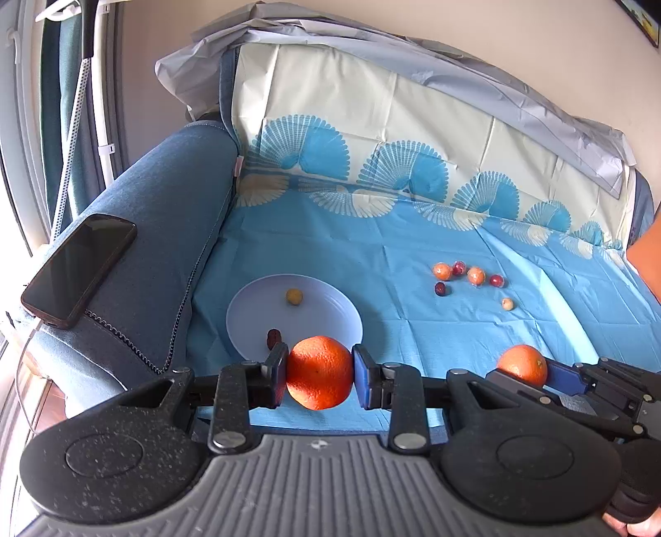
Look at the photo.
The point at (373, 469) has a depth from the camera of 5.1 cm.
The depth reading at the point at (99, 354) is 22.2 cm.
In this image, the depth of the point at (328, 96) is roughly 67.5 cm.
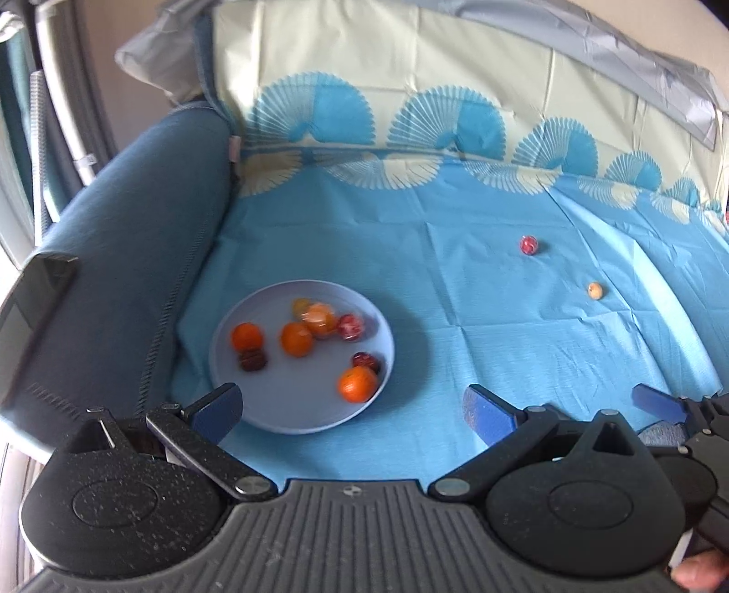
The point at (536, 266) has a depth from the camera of 48.5 cm.
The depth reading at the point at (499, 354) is 38.1 cm.
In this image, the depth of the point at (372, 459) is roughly 30.1 cm.
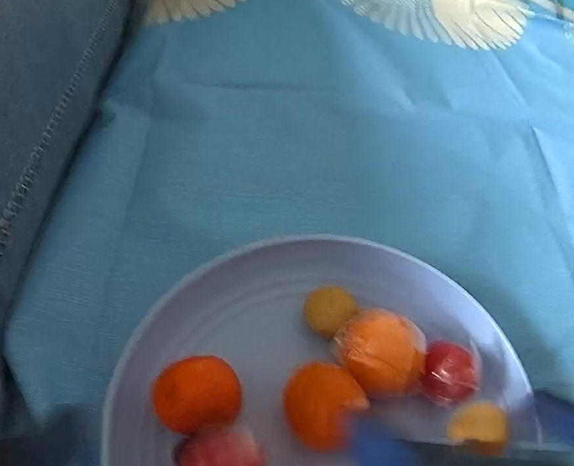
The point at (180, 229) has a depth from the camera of 26.7 cm.
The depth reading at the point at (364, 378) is 20.0 cm.
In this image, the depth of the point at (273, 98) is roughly 34.6 cm.
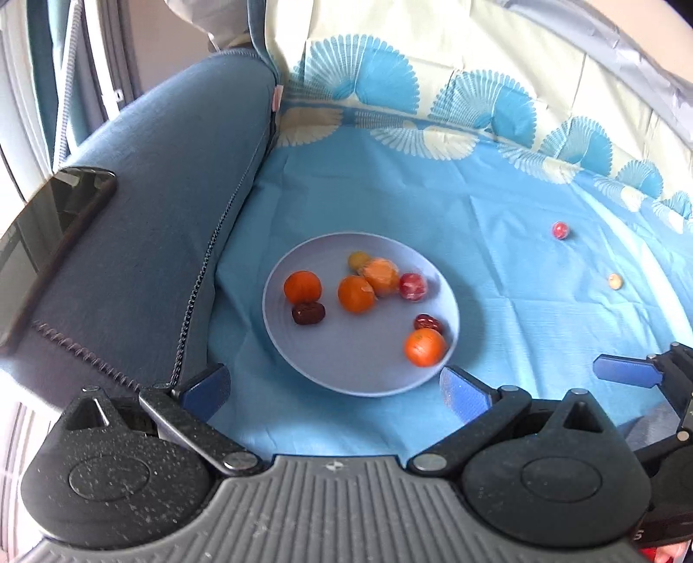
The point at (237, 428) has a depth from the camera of 24.3 cm.
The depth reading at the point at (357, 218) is 43.4 cm.
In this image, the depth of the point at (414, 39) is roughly 48.1 cm.
